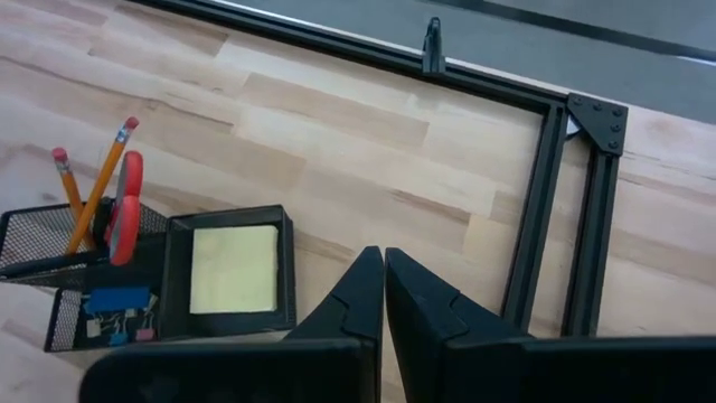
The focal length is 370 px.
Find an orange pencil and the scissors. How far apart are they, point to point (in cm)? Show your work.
Orange pencil: at (120, 144), depth ≈ 25.7 cm
Scissors: at (123, 230), depth ≈ 23.5 cm
Gap across the image ≈ 6.1 cm
Depth gap = 25.7 − 23.5 = 2.2 cm
Distance = √(gap across the image² + depth gap²) = √(6.1² + 2.2²) = 6.5 cm
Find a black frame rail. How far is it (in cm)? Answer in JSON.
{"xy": [597, 115], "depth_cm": 38.4}
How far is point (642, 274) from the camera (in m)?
0.344
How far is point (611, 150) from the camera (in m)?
0.368
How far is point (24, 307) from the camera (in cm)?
35.2
